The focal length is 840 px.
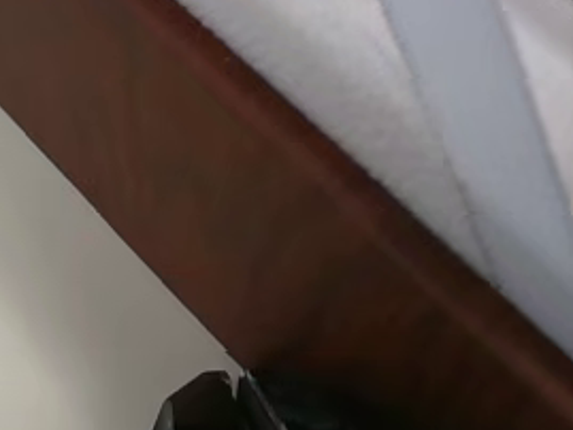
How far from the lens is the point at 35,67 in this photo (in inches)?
3.95

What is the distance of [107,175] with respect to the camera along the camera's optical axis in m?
0.103

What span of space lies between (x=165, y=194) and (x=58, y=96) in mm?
20

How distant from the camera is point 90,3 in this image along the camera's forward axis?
78 mm

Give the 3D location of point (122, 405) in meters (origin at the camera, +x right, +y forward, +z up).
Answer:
(-0.021, 0.105, -0.024)

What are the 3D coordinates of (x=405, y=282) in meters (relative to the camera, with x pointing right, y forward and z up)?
(0.009, 0.064, -0.005)

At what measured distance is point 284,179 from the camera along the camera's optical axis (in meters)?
0.068

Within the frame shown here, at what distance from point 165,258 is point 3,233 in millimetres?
27

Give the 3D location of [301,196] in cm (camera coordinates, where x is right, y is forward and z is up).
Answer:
(0.1, 6.7, 0.1)

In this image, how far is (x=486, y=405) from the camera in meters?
0.065

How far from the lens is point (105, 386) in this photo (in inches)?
4.17

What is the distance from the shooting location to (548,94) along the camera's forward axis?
13.5 cm

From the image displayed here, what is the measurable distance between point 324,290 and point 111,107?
0.102ft

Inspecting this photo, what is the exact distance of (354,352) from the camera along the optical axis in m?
0.075

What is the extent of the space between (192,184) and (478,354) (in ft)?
0.107

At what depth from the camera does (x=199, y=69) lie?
2.74 inches

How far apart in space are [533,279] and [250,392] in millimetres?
33
